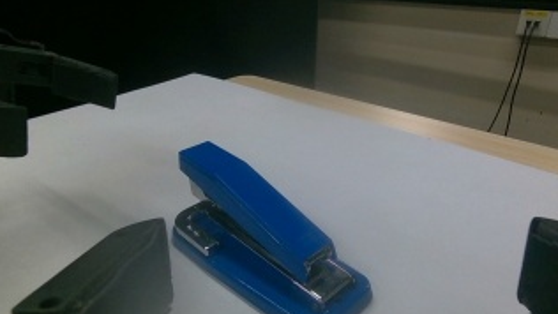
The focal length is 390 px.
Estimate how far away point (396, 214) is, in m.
0.275
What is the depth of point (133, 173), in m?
0.334
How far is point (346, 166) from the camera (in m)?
0.335
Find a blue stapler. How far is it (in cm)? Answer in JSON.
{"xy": [244, 233], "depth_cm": 22.1}
